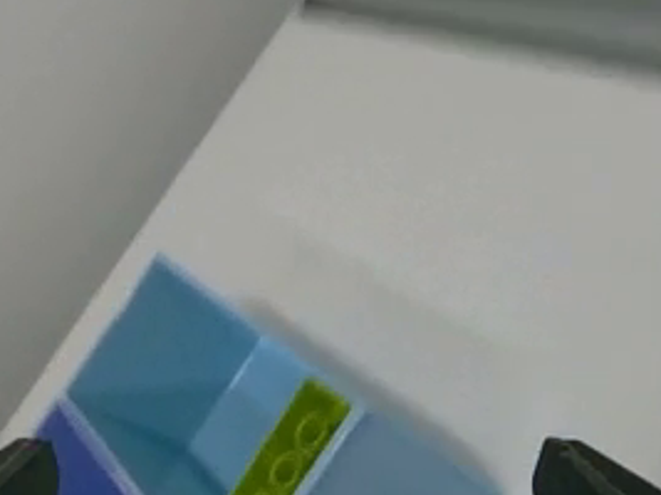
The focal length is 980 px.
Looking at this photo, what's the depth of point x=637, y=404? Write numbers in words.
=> Three hundred six millimetres.
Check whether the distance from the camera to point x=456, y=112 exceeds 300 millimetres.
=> Yes.
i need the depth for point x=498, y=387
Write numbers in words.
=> Three hundred forty-eight millimetres.
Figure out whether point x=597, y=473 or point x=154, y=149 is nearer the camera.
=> Point x=597, y=473.
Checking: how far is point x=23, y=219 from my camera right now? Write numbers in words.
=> Six hundred sixty-two millimetres.
